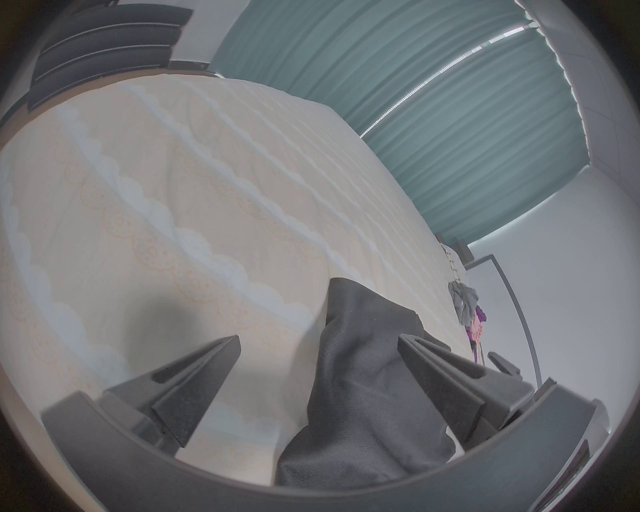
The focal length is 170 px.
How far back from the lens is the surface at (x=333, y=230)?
approximately 201 millimeters

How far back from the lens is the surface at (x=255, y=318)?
approximately 95 millimeters

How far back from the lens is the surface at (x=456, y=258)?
approximately 1293 millimeters

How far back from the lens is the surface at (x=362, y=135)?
approximately 1279 millimeters

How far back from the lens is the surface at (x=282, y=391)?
approximately 84 millimeters

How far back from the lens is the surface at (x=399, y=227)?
approximately 453 millimeters

